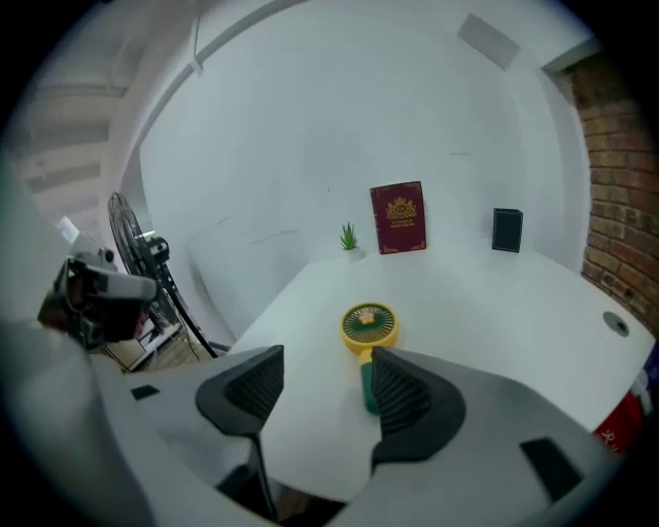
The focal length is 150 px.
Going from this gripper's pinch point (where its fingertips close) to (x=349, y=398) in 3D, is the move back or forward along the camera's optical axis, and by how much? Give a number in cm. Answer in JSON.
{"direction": "forward", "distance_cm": 3.5}

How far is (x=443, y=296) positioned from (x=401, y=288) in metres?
0.088

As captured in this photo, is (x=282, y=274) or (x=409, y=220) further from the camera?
(x=282, y=274)

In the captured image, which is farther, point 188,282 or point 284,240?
point 188,282

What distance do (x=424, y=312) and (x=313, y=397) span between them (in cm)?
21.4

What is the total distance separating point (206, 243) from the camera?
0.772m

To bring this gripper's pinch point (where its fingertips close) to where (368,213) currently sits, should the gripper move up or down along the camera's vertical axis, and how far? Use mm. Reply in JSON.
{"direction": "up", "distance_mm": 234}

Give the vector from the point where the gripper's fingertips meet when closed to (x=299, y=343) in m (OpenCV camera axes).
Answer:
(-0.043, 0.077, 0.136)

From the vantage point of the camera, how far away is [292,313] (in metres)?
0.327

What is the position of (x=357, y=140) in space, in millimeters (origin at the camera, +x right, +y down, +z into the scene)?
(96, -415, 429)

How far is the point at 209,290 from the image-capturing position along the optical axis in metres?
0.934

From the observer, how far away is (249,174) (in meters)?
0.558

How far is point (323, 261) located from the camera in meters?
0.595

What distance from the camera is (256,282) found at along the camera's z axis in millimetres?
773

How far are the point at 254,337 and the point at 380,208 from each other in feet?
1.597

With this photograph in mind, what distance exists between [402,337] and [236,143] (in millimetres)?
871

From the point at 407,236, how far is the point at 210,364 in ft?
1.771

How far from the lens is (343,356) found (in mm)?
200

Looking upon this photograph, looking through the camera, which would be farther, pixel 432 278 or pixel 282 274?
pixel 282 274

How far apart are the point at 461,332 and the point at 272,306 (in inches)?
15.36

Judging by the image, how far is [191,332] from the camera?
1499mm

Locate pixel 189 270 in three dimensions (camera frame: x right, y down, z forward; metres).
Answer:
(-1.026, 0.033, 0.924)

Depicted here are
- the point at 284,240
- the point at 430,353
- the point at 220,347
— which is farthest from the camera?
the point at 220,347

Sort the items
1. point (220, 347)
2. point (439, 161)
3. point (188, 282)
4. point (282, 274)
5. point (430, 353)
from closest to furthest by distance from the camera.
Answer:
point (430, 353)
point (439, 161)
point (282, 274)
point (188, 282)
point (220, 347)

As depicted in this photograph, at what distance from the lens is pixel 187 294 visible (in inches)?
42.37

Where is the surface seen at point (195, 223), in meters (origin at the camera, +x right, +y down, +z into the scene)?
(-0.796, -0.249, 0.741)

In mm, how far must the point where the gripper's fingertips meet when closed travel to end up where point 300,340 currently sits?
166
